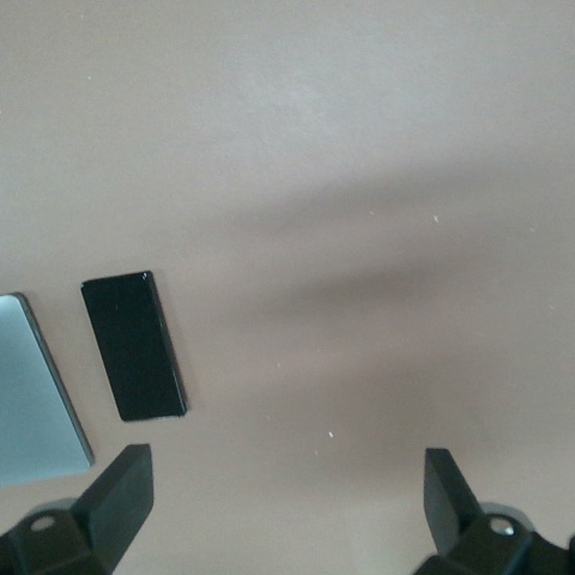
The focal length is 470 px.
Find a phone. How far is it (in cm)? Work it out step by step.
Pixel: (132, 345)
Edges: (115, 275), (155, 418)
Apparent size = √((155 - 115)² + (418 - 275)²) = 148 px
Physical size ≈ 16.1 cm
Depth = focal length · physical size / apparent size = 470 · 16.1 / 148 = 51.1 cm
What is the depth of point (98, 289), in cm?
45.6
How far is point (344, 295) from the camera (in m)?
0.452
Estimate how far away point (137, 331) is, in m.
0.468
